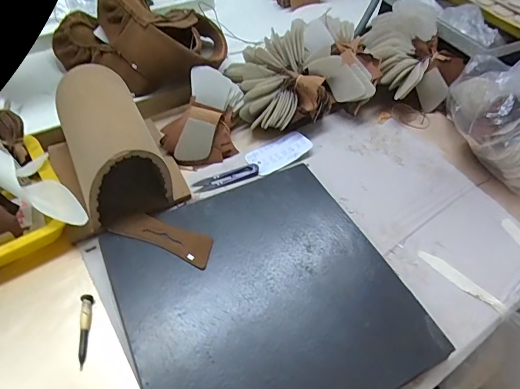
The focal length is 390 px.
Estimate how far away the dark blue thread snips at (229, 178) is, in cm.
57.5
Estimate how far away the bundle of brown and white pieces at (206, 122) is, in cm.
60.2
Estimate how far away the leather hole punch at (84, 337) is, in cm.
43.1
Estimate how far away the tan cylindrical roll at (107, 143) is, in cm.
51.8
